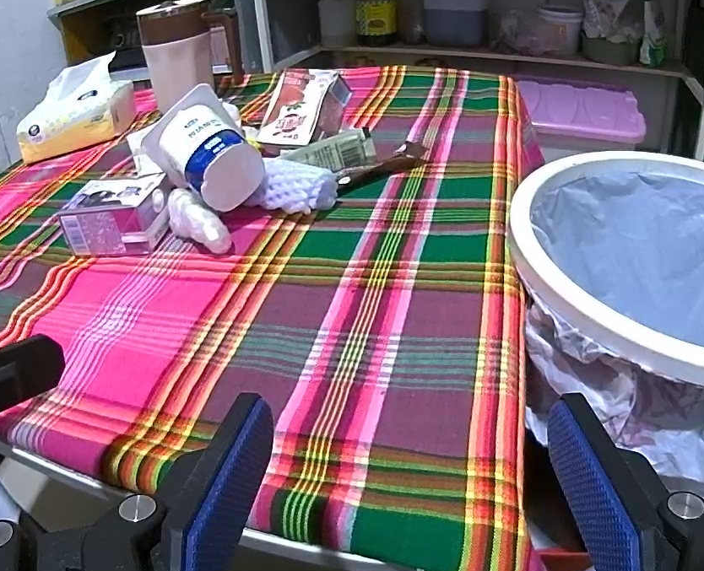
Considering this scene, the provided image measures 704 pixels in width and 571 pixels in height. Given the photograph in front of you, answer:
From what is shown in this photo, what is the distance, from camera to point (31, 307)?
0.957 feet

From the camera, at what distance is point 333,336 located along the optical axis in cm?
24.6

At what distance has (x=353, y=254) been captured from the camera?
0.300 m

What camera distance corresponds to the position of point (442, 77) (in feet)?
1.880

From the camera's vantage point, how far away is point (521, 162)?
0.398 meters

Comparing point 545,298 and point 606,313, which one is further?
point 545,298

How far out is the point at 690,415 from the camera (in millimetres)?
209

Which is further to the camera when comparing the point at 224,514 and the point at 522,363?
the point at 522,363

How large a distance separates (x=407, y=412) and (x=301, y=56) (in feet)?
4.200

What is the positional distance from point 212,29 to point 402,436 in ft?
1.810

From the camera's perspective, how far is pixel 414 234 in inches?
12.28

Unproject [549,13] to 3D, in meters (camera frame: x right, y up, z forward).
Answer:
(0.472, 0.676, 1.087)

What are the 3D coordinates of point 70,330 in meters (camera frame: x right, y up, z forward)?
(-0.162, -0.026, 0.265)

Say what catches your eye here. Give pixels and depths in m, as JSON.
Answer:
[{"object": "carton", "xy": [116, 218], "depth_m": 0.312}, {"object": "cup", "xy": [212, 153], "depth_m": 0.299}, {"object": "white-rimmed bin", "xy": [689, 264], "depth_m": 0.352}]

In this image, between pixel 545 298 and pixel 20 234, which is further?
pixel 20 234

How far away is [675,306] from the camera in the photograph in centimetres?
36.1

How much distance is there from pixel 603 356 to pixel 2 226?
0.482 m

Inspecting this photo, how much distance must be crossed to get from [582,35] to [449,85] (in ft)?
2.695
